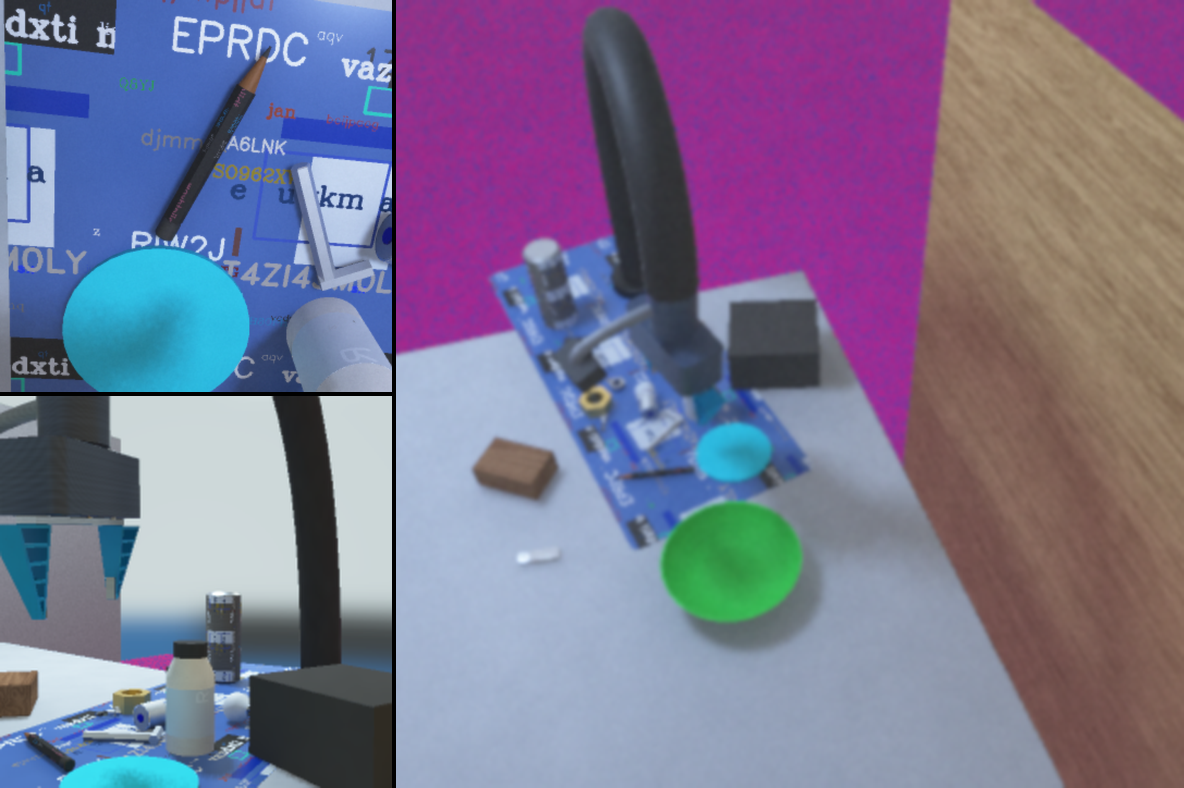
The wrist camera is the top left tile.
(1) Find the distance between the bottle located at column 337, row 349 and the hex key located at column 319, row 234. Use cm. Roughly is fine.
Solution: 6 cm
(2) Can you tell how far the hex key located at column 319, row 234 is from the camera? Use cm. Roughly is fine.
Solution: 25 cm
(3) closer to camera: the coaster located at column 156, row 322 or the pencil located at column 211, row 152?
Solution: the pencil
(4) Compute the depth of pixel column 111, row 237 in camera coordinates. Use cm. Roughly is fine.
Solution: 25 cm
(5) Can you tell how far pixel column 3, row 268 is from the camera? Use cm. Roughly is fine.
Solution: 25 cm
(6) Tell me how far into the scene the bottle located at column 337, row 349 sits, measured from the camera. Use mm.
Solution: 226 mm
